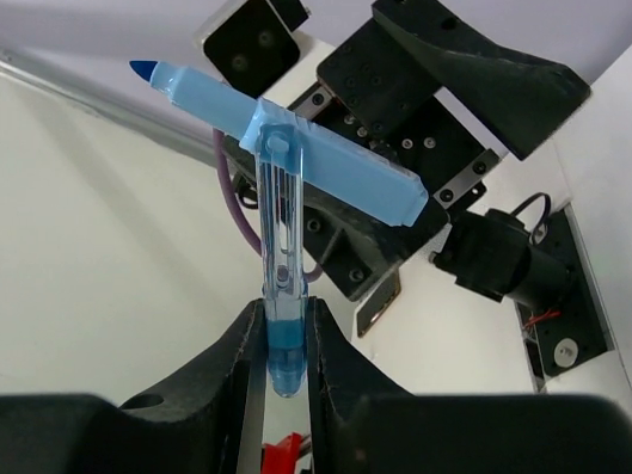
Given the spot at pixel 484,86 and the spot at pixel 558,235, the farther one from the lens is the spot at pixel 558,235.
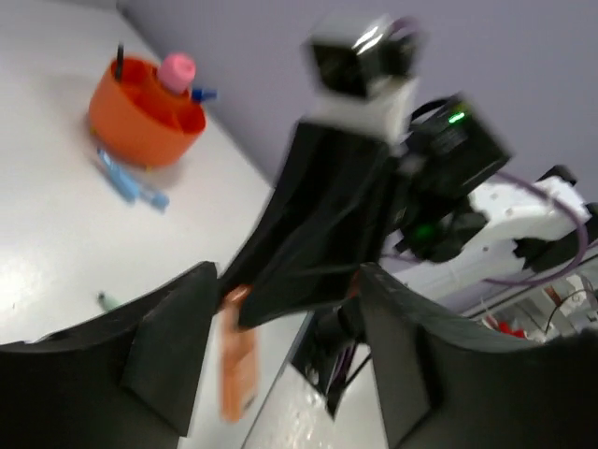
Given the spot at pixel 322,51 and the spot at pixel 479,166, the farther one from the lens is the spot at pixel 479,166.
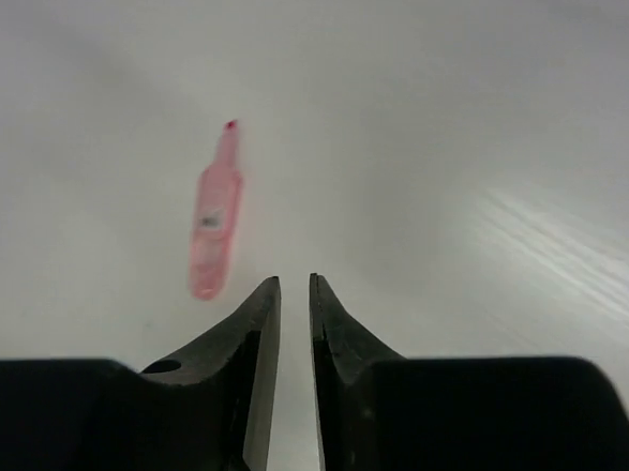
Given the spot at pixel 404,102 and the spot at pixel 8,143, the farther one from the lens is the spot at pixel 8,143.
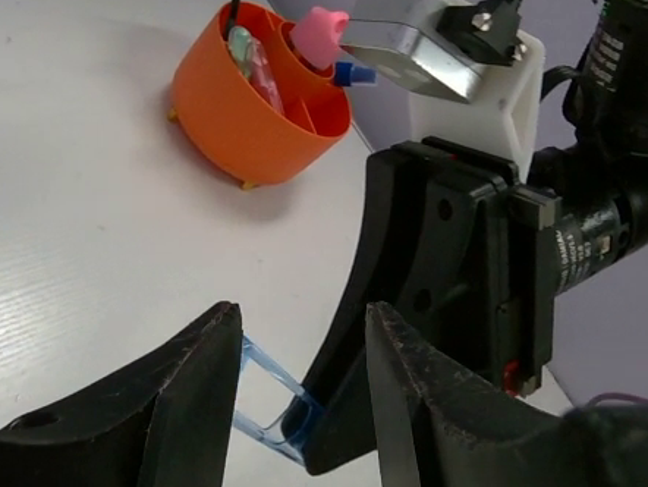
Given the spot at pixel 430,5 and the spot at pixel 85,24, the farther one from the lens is the spot at pixel 85,24.
